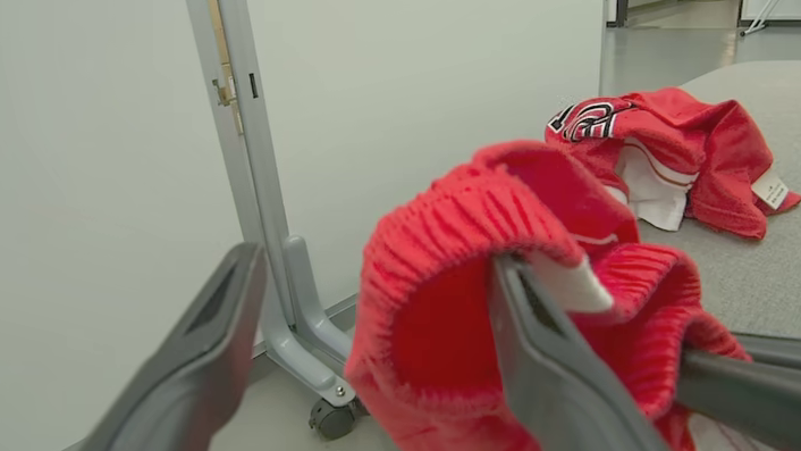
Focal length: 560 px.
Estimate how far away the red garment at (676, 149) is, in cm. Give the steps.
True span ≈ 15.9 cm
Opposite edges: (613, 98), (765, 223)
Apparent span = √((765 − 613)² + (223 − 98)²) = 197 px
Distance from the camera = focal length × true span ÷ apparent span = 560 × 15.9 ÷ 197 = 45.2 cm
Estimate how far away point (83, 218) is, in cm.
68.2
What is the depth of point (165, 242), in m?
0.758
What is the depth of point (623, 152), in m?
0.487
